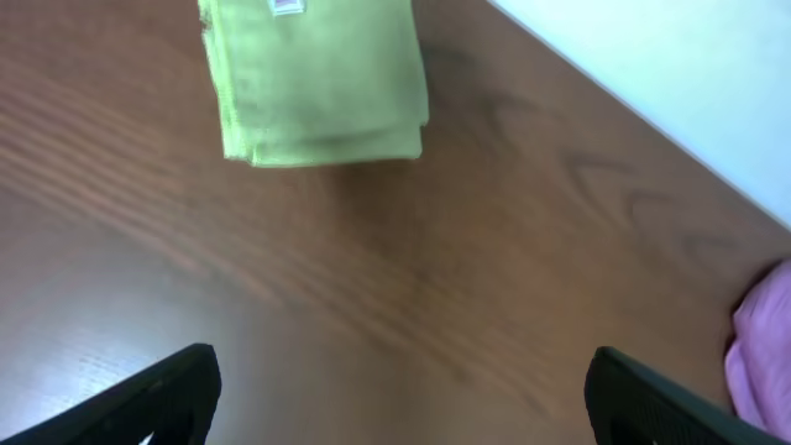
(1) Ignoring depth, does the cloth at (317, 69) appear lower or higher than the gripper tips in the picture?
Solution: In the picture, the cloth at (317, 69) appears higher than the gripper tips.
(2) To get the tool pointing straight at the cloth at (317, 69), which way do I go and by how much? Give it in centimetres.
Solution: Adjust 6.2 cm to the left and 4.3 cm up.
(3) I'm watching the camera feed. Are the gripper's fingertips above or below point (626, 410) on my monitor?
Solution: The gripper's fingertips appear above point (626, 410) in the 2D image.
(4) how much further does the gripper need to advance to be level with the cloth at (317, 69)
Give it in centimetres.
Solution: Close to 25.3 cm.
